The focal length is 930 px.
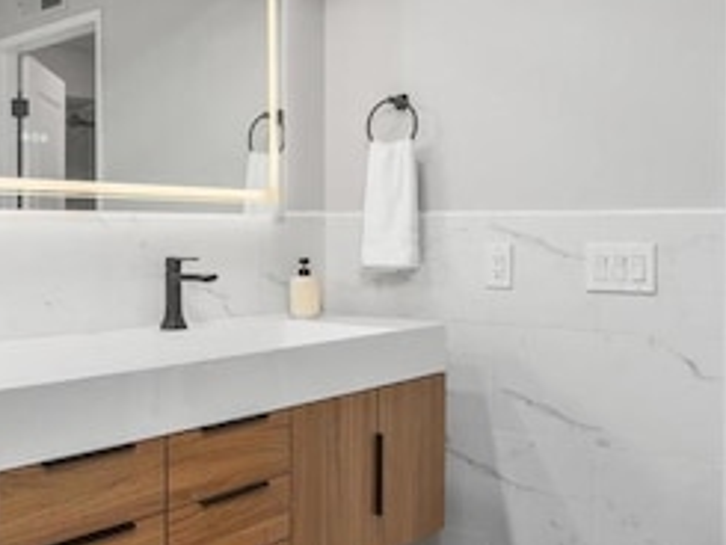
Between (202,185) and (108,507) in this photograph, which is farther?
(202,185)

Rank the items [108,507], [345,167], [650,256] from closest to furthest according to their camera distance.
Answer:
[108,507], [650,256], [345,167]

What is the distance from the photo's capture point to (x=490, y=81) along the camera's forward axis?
261cm

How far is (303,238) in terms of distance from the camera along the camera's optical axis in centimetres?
286

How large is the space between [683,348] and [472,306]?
1.78 feet

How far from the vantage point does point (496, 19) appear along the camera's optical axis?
102 inches

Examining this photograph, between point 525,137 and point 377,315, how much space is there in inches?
26.4

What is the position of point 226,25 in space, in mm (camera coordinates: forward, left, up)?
(2603, 393, 701)

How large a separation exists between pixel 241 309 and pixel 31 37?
97cm

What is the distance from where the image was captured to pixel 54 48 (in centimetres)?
212

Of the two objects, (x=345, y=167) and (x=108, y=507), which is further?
(x=345, y=167)

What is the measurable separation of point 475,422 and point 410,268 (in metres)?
0.46

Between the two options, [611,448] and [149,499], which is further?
[611,448]

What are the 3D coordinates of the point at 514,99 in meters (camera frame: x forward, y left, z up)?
(2.58, -0.38, 0.46)

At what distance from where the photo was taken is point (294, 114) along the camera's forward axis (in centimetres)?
280

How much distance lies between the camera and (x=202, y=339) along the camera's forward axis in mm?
2213

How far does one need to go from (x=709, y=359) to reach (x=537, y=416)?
45 cm

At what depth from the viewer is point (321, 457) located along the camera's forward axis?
2086 mm

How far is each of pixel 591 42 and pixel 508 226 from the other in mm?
509

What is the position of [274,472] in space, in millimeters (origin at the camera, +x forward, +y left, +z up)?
(1939, 192, -413)

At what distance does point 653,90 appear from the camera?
7.85 ft

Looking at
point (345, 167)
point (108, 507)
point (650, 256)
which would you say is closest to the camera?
point (108, 507)

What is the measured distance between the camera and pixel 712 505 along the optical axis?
7.77 ft
